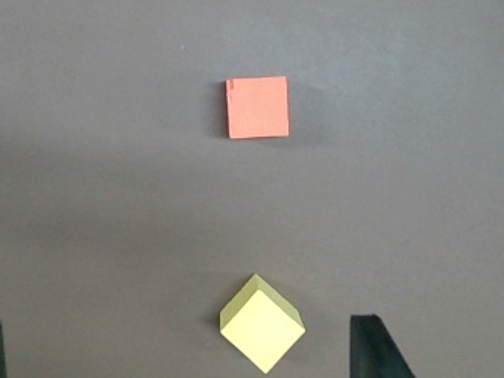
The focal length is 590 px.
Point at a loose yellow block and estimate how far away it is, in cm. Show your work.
Pixel: (260, 324)
Edge pixels: (232, 298), (289, 349)
Apparent size = sqrt((289 - 232)^2 + (349 - 298)^2) = 76 px
Real size ≈ 7.6 cm
Distance from the camera = focal length * real size / apparent size = 590 * 7.6 / 76 = 59.0 cm
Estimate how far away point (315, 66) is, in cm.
64.2
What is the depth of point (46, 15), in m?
0.640
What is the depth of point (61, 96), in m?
0.641
